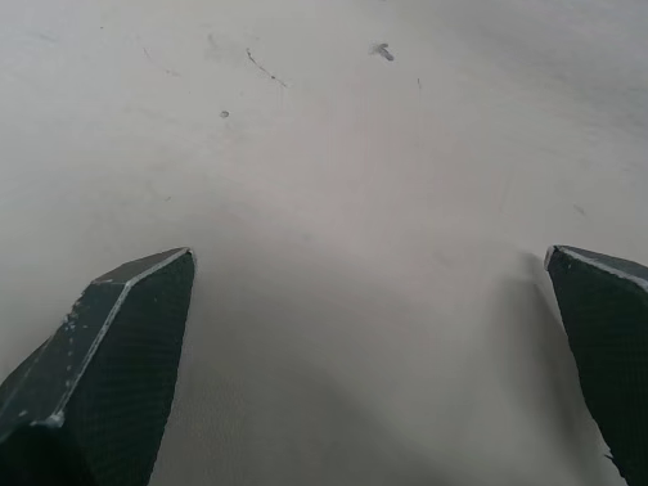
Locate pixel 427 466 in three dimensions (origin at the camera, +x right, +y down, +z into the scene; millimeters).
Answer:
(17, 38, 85)

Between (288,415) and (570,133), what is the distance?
0.102 m

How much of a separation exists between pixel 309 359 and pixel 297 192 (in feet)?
0.135

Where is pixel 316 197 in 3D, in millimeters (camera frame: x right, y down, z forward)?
(-2, -11, 118)

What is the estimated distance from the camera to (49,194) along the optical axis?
116mm

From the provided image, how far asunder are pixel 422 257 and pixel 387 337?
20 millimetres

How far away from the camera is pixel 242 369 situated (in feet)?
0.310

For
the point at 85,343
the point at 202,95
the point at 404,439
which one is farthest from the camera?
the point at 202,95

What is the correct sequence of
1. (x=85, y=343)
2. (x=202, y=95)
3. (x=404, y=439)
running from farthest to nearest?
(x=202, y=95), (x=404, y=439), (x=85, y=343)

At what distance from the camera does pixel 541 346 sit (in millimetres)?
98

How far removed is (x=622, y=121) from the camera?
5.34 inches

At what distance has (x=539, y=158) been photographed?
12.7 centimetres

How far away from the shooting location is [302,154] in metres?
0.125

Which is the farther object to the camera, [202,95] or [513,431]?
[202,95]

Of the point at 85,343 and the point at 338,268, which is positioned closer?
the point at 85,343

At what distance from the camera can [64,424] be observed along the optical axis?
0.056 m

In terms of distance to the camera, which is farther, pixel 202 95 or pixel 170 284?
pixel 202 95

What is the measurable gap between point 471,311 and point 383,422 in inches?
1.14

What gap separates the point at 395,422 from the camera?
0.293 feet

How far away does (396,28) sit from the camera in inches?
6.15

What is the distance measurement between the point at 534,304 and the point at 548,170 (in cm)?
3.9

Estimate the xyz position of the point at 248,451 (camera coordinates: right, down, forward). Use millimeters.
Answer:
(-13, 35, 86)

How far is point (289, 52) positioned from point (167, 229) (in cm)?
6.9
